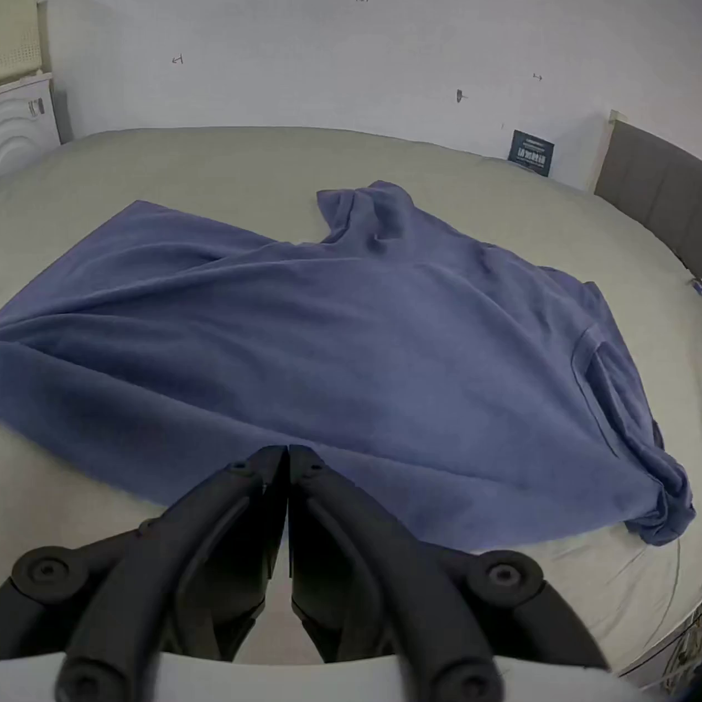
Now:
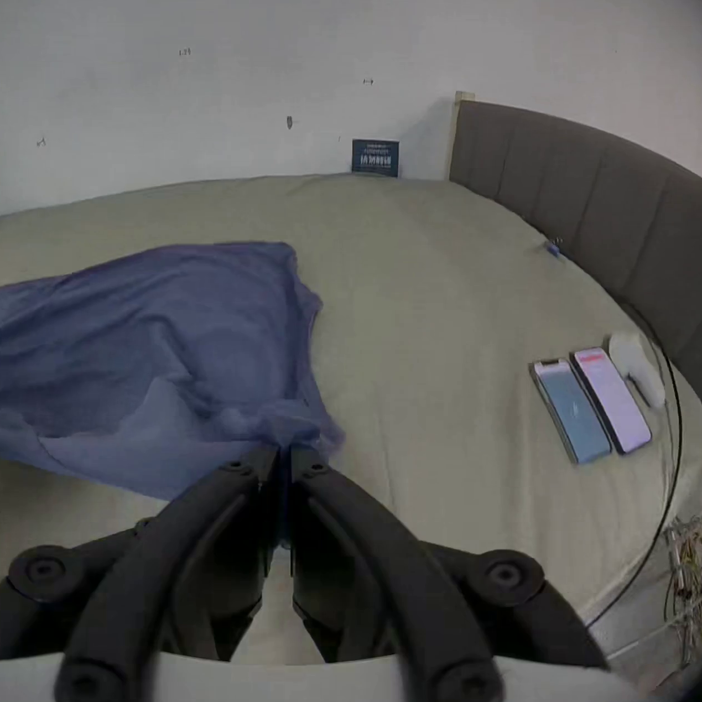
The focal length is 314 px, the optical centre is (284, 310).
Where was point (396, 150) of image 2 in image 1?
[551, 152]
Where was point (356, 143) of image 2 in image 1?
[517, 134]
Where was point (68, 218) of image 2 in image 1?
[211, 138]
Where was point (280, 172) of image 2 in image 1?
[439, 144]
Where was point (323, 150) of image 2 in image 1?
[486, 132]
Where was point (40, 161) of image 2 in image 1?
[171, 80]
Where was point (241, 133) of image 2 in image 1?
[408, 94]
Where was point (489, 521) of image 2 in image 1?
out of view
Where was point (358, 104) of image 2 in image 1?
[524, 96]
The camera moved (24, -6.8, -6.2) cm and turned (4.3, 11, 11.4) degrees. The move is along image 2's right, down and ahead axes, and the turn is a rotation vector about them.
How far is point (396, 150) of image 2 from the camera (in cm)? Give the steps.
Match in image 1: (551, 152)
Lens distortion: too large to triangulate
Depth ≈ 100.1 cm
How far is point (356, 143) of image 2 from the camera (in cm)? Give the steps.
Match in image 1: (517, 134)
Lens distortion: too large to triangulate
Depth ≈ 98.8 cm
